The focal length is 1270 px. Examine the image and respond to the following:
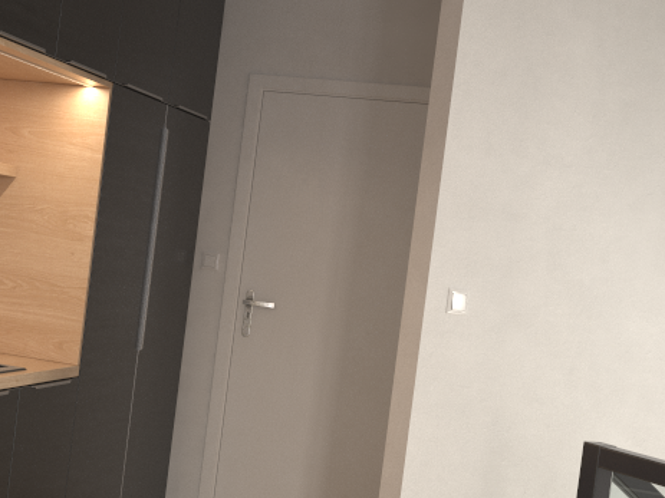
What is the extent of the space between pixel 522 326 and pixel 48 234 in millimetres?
1740

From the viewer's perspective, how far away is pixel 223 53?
5.81m

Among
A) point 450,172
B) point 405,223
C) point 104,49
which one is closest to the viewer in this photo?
point 450,172

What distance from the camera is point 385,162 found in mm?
5639

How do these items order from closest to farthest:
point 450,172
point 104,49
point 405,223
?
point 450,172 → point 104,49 → point 405,223

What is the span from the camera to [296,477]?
5.68 m

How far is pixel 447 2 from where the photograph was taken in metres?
4.05

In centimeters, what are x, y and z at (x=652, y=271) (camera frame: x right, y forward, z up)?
(108, 449, -8)

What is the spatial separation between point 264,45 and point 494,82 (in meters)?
1.92

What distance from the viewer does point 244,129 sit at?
576 centimetres

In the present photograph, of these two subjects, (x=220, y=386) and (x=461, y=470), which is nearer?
(x=461, y=470)

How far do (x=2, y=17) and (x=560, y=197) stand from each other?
186 centimetres

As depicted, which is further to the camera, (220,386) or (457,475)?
(220,386)

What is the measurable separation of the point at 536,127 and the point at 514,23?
33cm

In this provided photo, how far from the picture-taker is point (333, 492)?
564 cm

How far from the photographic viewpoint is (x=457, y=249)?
4033mm

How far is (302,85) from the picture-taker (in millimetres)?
5714

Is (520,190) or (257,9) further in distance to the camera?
(257,9)

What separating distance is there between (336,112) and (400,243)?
64 cm

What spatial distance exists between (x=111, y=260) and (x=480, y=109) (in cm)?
157

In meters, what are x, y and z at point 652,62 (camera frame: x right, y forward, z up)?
(1.06, 4.42, 0.62)

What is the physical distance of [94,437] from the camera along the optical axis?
191 inches

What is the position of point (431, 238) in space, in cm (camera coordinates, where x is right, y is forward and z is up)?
(30, 399, 3)
